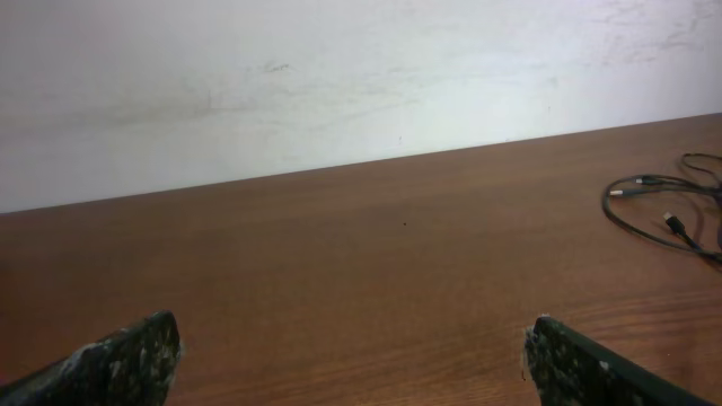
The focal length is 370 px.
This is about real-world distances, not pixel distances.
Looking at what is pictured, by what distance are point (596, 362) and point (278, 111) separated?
56.0 centimetres

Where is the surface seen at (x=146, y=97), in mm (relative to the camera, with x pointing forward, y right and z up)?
(536, -318, 157)

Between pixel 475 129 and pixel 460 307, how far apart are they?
0.39m

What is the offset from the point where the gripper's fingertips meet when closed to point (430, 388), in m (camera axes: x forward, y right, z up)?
(0.171, 0.051, -0.101)

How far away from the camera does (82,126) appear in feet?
1.78

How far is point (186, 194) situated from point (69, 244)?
0.543 feet

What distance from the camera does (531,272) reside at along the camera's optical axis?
14.18 inches

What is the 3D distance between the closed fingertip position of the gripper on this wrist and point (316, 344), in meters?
0.23

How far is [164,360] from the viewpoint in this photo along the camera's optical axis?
0.09 meters

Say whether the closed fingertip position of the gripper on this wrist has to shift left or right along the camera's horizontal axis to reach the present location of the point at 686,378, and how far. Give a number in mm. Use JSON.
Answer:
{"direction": "right", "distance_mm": 228}

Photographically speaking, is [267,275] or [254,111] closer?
[267,275]

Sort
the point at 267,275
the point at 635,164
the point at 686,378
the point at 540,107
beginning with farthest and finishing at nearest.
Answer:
the point at 540,107
the point at 635,164
the point at 267,275
the point at 686,378

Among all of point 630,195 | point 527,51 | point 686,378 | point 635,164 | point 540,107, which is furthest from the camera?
point 540,107

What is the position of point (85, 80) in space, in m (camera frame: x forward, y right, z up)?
(0.514, -0.393, 0.175)

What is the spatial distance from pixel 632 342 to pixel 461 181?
0.30 metres

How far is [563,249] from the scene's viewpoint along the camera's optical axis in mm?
384

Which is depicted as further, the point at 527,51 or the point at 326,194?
the point at 527,51

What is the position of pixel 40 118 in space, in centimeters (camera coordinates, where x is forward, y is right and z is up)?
(52.9, -47.0, 12.4)

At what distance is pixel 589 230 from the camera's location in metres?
0.41

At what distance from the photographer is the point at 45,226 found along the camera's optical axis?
0.54 m

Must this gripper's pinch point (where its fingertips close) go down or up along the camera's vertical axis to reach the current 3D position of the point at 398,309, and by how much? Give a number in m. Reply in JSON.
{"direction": "down", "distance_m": 0.063}

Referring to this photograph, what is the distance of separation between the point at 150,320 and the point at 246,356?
248 mm

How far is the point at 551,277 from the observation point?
351mm

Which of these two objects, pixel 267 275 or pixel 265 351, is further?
pixel 267 275

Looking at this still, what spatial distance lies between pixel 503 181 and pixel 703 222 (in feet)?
0.73

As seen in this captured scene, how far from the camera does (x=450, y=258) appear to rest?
390 mm

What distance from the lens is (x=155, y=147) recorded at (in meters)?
0.57
